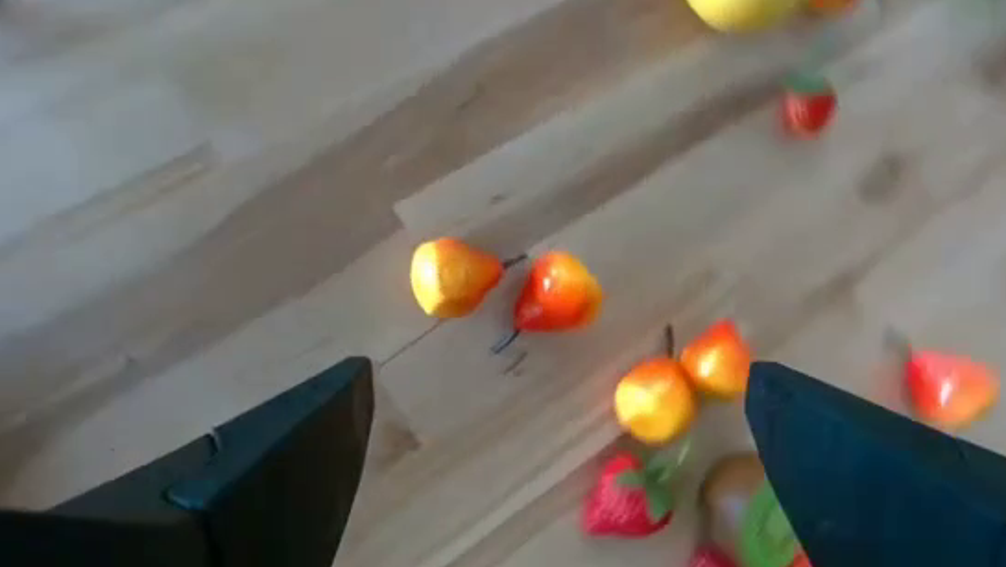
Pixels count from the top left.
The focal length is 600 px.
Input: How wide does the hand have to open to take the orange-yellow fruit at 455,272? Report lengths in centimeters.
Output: approximately 2.8 centimeters
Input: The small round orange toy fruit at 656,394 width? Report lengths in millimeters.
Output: approximately 32 millimeters
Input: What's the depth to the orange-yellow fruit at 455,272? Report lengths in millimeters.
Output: approximately 215 millimeters
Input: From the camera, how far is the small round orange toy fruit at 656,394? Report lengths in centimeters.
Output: approximately 23.2 centimeters
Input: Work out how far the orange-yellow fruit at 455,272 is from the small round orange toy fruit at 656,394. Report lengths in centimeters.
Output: approximately 9.2 centimeters
